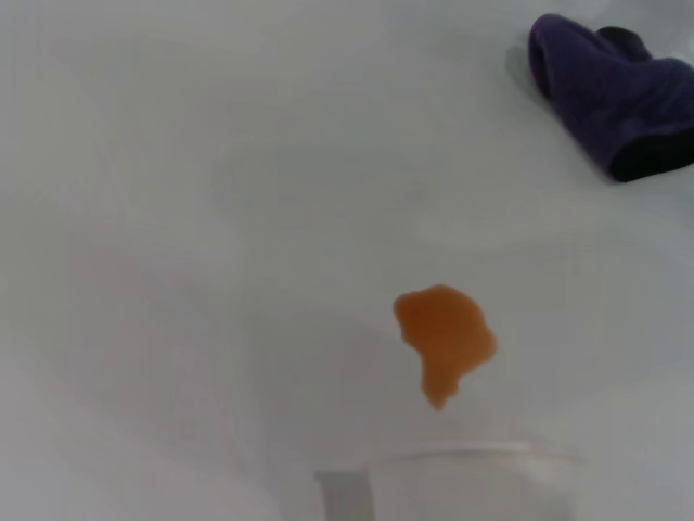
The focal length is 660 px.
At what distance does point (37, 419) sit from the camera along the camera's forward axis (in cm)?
24.2

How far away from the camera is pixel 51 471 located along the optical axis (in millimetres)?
234

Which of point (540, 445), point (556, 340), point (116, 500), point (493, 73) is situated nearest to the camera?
point (116, 500)

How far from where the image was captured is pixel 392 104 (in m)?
0.364

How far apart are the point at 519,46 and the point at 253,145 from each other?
0.188m

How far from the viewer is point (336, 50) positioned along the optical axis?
1.249ft

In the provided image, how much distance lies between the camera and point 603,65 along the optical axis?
0.351m

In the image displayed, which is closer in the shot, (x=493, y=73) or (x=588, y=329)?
(x=588, y=329)

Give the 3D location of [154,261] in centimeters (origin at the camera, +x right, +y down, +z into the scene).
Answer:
(-8.0, -0.1, 28.6)

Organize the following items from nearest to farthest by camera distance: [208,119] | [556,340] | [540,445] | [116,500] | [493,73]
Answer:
[116,500] → [540,445] → [556,340] → [208,119] → [493,73]

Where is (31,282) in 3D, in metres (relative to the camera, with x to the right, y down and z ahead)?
(-0.125, 0.008, 0.271)

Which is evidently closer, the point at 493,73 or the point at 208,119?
the point at 208,119

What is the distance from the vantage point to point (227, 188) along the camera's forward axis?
0.314 m

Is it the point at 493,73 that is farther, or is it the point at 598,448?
the point at 493,73

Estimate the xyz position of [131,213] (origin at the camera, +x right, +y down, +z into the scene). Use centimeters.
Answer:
(-9.3, -2.3, 29.7)

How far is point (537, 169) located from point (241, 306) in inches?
6.99

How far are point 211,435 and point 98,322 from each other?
0.217 feet

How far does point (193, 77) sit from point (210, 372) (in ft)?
0.553

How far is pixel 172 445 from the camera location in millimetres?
245

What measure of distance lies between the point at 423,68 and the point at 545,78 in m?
0.069

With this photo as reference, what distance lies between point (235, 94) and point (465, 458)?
214 mm

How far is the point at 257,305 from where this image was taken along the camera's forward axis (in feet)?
0.925

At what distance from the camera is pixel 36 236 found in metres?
0.284
